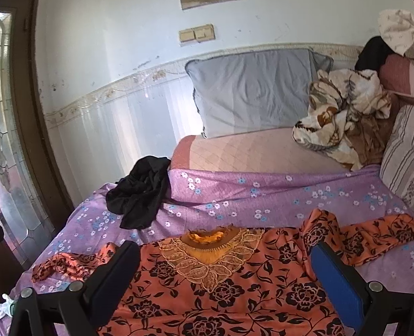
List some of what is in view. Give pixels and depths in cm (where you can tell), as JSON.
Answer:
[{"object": "purple flowered sheet", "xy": [271, 193], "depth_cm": 67.6}, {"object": "grey pillow", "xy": [254, 89], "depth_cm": 78.6}, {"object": "crumpled black garment", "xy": [140, 193]}, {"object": "rumpled floral cloth", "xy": [344, 116], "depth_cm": 63.3}]

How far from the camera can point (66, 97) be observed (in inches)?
38.63

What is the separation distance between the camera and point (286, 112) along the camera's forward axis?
0.782m

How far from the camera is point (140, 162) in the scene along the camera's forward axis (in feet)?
2.843

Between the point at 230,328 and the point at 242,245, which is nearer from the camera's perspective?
the point at 230,328

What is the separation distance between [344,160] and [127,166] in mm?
1058

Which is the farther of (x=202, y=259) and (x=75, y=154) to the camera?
(x=75, y=154)

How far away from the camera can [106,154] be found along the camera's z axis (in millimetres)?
1086

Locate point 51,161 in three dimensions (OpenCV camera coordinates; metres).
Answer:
(-0.956, -0.054, 1.002)

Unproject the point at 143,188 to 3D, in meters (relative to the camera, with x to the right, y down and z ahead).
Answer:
(-0.256, 0.082, 0.800)

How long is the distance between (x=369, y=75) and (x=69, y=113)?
151.3 cm

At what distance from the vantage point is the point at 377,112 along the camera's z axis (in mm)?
539

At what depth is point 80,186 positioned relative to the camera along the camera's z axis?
1183mm

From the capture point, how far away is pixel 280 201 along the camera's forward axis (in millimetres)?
625

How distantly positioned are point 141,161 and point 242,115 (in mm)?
471

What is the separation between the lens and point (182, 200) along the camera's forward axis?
75.5cm

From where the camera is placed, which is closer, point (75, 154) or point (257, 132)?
point (257, 132)

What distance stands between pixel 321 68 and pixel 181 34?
67.1 cm
